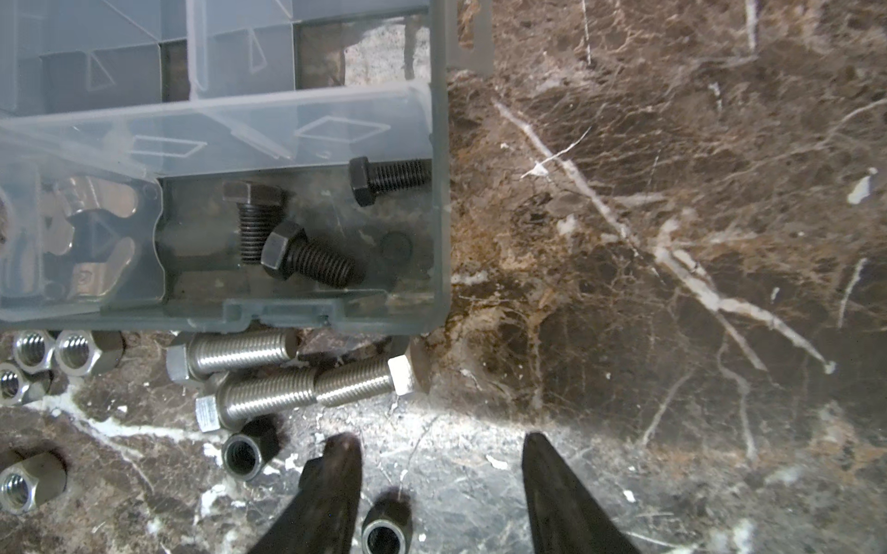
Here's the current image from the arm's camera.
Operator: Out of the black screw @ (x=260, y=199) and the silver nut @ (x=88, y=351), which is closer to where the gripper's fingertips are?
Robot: black screw
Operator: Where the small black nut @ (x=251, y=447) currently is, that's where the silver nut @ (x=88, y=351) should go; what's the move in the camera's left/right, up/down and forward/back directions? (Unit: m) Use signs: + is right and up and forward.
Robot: +0.089, -0.043, -0.007
